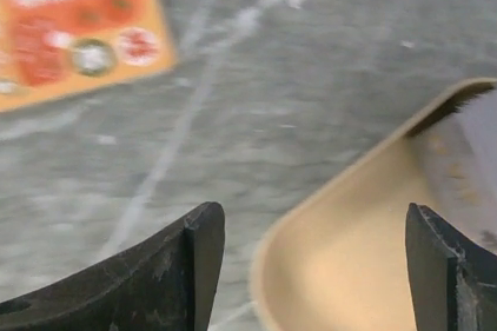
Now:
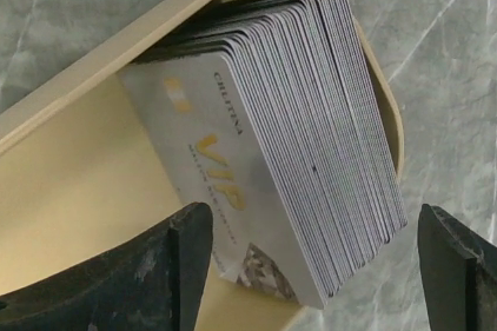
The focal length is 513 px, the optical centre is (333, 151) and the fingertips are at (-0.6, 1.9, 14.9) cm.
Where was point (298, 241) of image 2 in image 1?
out of view
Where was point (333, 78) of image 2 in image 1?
out of view
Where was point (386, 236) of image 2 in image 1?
out of view
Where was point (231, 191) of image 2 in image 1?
[470, 195]
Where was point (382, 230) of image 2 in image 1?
out of view
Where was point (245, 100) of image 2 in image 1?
[469, 135]
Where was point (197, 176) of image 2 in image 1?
[448, 191]
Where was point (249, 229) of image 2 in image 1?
[481, 217]
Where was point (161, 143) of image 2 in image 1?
[429, 179]
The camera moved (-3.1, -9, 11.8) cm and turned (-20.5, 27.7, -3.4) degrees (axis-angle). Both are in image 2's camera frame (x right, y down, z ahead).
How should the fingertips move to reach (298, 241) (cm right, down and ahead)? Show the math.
Same point in image 1: out of view, so can't triangulate
Depth ≈ 15.1 cm
Right of the camera = (x - centre x) · depth / focal length = (298 - 333) · 15.1 / 513 = -1.0 cm
Down from the camera = (y - centre y) · depth / focal length = (241 - 151) · 15.1 / 513 = 2.6 cm
From the fingertips = (right, down, depth) - fingertips = (-1.0, 2.6, 15.1) - (-0.6, 1.9, 14.9) = (-0.4, 0.7, 0.2) cm
If I closed now, would that point be between the fingertips? yes
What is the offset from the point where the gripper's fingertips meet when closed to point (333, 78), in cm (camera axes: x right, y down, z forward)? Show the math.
Same point in image 1: out of view, so can't triangulate
Depth ≈ 14.8 cm
Right of the camera = (x - centre x) · depth / focal length = (333 - 333) · 14.8 / 513 = 0.0 cm
Down from the camera = (y - centre y) · depth / focal length = (78 - 151) · 14.8 / 513 = -2.1 cm
From the fingertips = (right, down, depth) - fingertips = (0.0, -2.1, 14.8) - (-0.6, 1.9, 14.9) = (0.6, -4.0, -0.1) cm
If I closed now, would that point be between the fingertips? no
